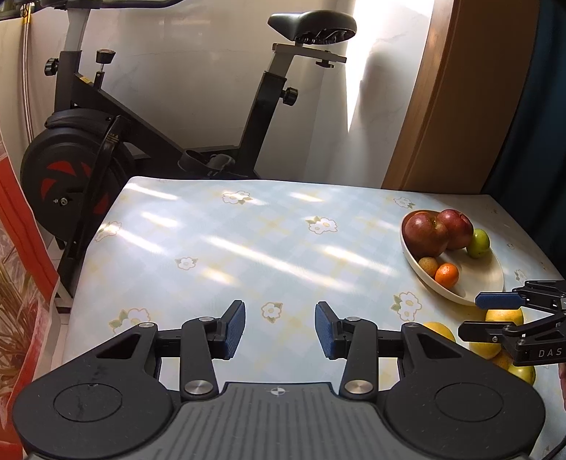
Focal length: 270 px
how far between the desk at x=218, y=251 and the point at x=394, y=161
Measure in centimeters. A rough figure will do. Approximately 46 centimeters.
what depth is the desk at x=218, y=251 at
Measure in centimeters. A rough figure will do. Approximately 33 centimeters.
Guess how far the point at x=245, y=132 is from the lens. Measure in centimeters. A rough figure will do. Approximately 74 centimeters.
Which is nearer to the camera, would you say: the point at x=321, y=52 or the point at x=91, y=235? The point at x=321, y=52.
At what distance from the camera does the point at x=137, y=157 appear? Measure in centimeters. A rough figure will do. Approximately 73 centimeters.
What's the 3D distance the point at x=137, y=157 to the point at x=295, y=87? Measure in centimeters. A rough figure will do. Approximately 62 centimeters.
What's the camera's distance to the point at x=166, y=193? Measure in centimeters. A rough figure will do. Approximately 41 centimeters.
